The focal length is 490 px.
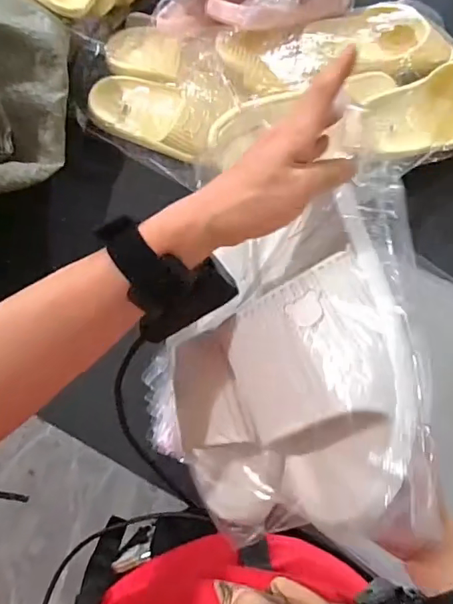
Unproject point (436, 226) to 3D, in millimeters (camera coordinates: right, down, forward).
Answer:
(280, -102, 633)

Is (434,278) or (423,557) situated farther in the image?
(434,278)

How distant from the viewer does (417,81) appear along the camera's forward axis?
1.838 feet

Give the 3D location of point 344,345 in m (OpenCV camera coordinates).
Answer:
(0.068, 0.024, 0.284)

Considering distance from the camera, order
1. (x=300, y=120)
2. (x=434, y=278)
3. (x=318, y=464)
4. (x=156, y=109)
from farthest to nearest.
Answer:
1. (x=156, y=109)
2. (x=434, y=278)
3. (x=318, y=464)
4. (x=300, y=120)

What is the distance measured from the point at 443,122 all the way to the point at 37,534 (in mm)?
1299

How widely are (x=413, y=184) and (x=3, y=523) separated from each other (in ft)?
4.08

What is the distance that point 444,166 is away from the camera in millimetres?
627

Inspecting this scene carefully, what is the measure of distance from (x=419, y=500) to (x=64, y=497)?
1.15m

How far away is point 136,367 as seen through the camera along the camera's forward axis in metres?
0.55

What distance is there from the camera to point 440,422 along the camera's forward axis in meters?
0.53

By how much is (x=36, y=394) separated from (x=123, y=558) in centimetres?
29.8

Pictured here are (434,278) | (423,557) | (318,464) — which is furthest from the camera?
(434,278)

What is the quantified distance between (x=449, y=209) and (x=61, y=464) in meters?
1.13

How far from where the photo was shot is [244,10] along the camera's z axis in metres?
0.52

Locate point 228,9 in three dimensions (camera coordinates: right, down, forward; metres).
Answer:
(0.003, -0.332, 0.532)

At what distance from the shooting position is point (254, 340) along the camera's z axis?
1.038ft

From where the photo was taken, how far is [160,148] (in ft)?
2.04

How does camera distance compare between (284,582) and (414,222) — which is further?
(414,222)

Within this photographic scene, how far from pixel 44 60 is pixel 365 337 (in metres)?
0.50

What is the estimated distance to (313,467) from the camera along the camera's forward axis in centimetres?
31.9

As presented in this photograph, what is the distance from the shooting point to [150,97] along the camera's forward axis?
626 mm

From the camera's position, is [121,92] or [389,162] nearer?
[389,162]
